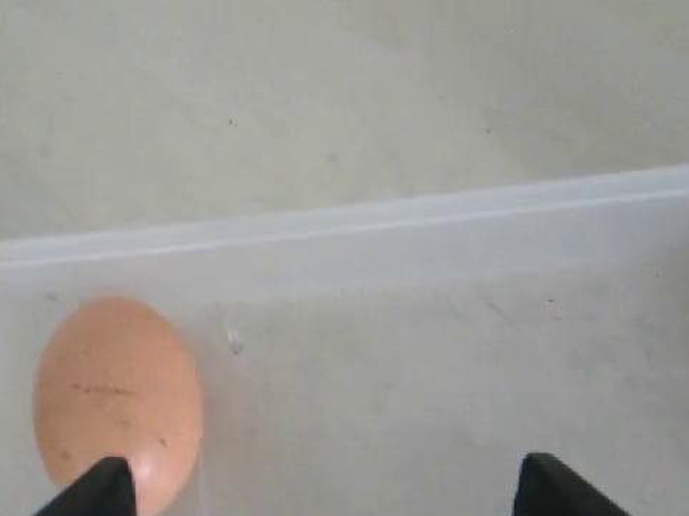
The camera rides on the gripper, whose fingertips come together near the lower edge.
L/R offset to the brown egg at 118,385 from the tips? -> Best guess: 4.9cm left.
I want to know how far the brown egg at 118,385 is from the camera. -> It's roughly 17.0cm from the lens.
